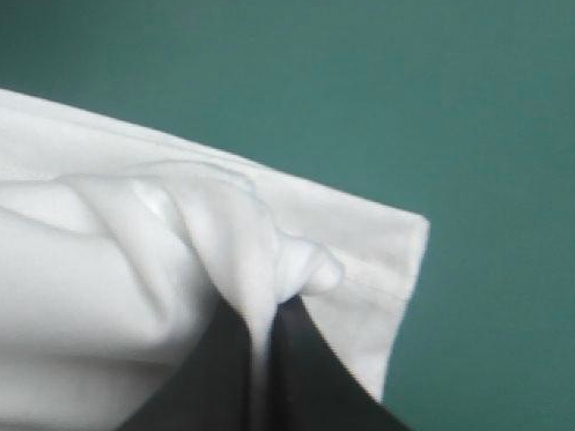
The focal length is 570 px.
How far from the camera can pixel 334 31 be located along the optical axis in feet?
0.546

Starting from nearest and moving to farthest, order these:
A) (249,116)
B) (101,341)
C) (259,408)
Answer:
(259,408) < (101,341) < (249,116)

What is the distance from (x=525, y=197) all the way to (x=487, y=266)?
0.079 ft

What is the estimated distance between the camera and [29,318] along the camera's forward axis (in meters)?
0.131

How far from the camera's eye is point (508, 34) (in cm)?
17.6

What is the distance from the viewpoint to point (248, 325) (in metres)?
0.104

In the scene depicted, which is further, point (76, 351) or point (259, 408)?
point (76, 351)

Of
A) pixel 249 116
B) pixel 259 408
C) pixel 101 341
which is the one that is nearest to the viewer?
pixel 259 408

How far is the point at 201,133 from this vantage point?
0.160 m

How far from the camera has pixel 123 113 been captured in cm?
15.6

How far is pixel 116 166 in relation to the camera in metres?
0.147

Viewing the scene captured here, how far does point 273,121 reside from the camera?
0.536 ft

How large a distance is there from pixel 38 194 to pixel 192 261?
0.043 meters

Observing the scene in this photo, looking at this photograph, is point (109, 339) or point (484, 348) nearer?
point (109, 339)

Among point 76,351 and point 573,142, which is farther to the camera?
point 573,142

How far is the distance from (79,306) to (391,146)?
3.82 inches

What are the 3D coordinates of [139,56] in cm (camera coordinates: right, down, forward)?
(-4.2, -4.5, 15.7)

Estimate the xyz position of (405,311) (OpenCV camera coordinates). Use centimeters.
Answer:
(3.4, 2.8, 17.1)

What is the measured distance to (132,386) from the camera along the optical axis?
5.54 inches

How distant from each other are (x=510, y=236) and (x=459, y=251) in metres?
0.017

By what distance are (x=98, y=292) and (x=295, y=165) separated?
2.58 inches

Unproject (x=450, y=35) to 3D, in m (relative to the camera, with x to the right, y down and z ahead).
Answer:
(0.049, -0.054, 0.173)

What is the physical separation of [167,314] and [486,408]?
103mm
